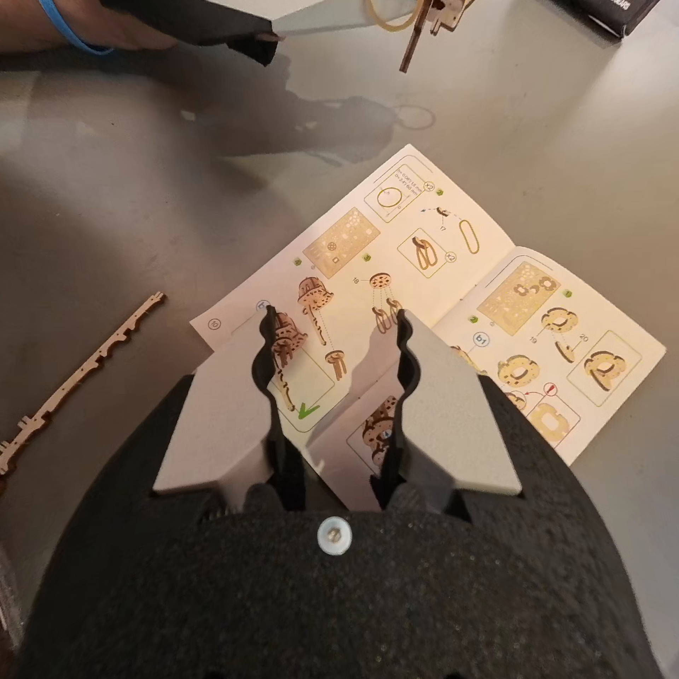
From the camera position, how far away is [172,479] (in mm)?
62

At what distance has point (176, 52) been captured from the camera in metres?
0.202

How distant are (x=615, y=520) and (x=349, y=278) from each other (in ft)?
0.560

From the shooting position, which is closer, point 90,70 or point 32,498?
point 32,498

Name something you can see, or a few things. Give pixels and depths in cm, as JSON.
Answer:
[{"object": "long notched wooden strip", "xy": [79, 377], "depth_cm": 13.9}, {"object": "blue wristband", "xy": [67, 32], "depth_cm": 18.0}, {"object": "open instruction booklet", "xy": [459, 279], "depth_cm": 16.0}, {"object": "grey table", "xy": [147, 202], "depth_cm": 17.0}]

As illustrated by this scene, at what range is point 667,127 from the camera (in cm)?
19.2

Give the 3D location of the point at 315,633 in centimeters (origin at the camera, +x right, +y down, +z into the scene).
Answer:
(-0.3, 4.1, 4.0)

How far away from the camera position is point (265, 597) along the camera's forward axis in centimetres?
4.3

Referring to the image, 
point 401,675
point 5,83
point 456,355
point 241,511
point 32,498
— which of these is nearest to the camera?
point 401,675

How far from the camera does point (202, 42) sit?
0.128m

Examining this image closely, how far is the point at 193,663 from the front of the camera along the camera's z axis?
37 millimetres

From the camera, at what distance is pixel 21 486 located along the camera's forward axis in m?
0.129

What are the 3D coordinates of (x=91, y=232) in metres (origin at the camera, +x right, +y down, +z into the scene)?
(-0.142, -0.061, 0.164)

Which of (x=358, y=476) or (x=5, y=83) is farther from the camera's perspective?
(x=5, y=83)

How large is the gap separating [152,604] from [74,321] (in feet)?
0.534

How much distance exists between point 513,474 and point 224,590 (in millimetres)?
60

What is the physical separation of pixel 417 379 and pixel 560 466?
0.039 meters

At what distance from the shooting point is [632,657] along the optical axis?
0.040 meters
